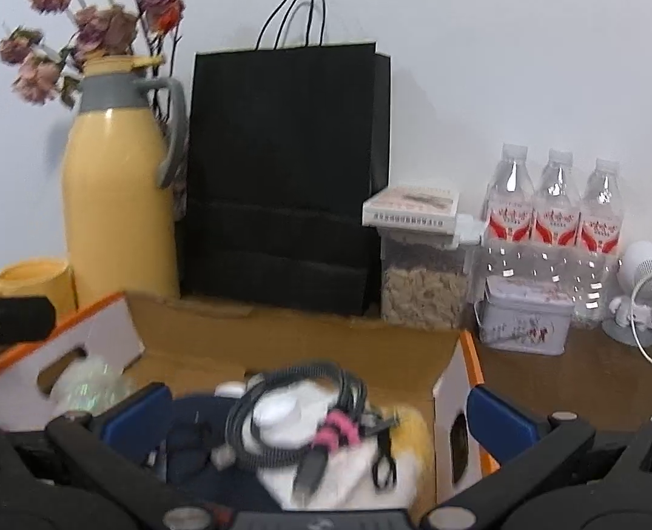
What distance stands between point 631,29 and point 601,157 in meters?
0.194

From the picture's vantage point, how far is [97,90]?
44.1cm

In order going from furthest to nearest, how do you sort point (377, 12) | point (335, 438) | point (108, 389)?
point (377, 12)
point (108, 389)
point (335, 438)

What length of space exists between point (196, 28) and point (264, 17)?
120 mm

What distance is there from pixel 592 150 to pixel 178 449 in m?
0.585

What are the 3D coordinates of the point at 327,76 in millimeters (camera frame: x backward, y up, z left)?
(-489, 218, -2)

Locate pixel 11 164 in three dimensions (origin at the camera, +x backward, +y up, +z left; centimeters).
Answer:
(-84.7, 24.3, 73.2)

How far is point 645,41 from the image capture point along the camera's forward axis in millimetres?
443

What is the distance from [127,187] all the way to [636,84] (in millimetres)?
657

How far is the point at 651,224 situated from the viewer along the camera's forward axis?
51.1cm

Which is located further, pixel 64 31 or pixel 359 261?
pixel 64 31

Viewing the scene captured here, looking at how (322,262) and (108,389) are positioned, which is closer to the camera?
(108,389)

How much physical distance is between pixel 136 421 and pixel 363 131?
43.7 centimetres

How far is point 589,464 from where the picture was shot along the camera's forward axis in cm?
7.5

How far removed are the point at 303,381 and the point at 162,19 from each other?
398 mm

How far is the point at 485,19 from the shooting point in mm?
511

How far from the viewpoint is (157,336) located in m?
0.424

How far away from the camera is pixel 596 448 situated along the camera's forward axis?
0.076 m

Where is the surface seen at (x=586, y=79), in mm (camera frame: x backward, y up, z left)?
(-491, 249, -345)

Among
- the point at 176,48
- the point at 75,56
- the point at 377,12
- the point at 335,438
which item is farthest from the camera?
the point at 176,48

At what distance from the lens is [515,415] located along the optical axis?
0.104m

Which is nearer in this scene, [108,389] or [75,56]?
[108,389]

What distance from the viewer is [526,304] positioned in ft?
1.531
